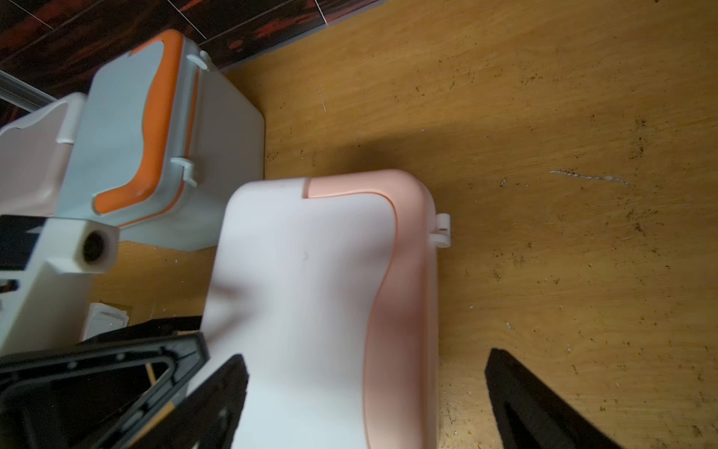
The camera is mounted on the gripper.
> How much larger is the depth of the spot at pixel (x=634, y=57) than that of the spot at pixel (x=511, y=365)? Use a full sentence.
The depth of the spot at pixel (x=634, y=57) exceeds that of the spot at pixel (x=511, y=365) by 18.6 centimetres.
> Depth to the spot at pixel (x=580, y=401), please. Use a full sentence.
The scene depth at the spot at pixel (x=580, y=401) is 21.1 centimetres.
> The spot at pixel (x=658, y=33) is how far from the camera? Use a full sentence.
The distance from the camera to the spot at pixel (x=658, y=33) comes out to 26.9 centimetres.
> How far does the camera sit from the spot at pixel (x=160, y=194)? Use a full sentence.
Relative to the camera, the spot at pixel (x=160, y=194) sits at a depth of 24.1 centimetres.
> What depth does the camera see the spot at pixel (x=628, y=294) at? Use a full sentence.
The camera is separated from the spot at pixel (x=628, y=294) by 21.9 centimetres.
> what is distance of the spot at pixel (x=181, y=165) to the camera
Use a full sentence.
The distance between the lens and the spot at pixel (x=181, y=165) is 25.6 centimetres.
